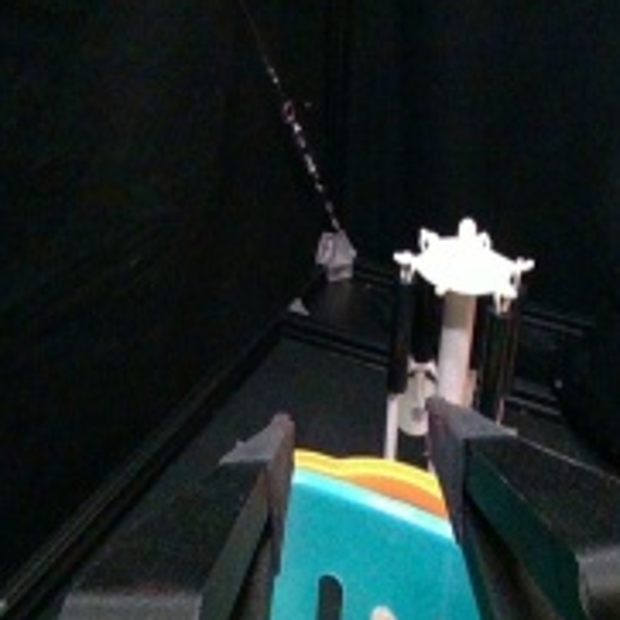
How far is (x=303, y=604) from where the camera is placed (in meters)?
0.284

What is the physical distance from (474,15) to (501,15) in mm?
39

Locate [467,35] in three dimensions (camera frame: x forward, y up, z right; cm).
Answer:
(79.3, 30.4, 23.4)

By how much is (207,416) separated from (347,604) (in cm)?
32.4

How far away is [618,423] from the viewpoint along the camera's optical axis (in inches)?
19.85

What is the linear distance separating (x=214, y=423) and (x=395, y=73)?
0.532 meters

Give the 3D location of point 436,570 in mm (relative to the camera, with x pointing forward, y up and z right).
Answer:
(252, -95, 61)

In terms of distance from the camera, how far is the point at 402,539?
0.259m

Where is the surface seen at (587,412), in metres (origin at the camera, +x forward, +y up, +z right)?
(0.532, -0.080, 0.288)

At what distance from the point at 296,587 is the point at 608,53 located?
71.9cm

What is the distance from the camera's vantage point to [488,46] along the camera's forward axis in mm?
786

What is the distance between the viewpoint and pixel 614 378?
1.696ft

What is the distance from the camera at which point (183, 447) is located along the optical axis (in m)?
0.537

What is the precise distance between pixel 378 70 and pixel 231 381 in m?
0.476

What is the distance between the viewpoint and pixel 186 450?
53.3cm

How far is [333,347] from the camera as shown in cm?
66.9

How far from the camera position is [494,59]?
2.582ft
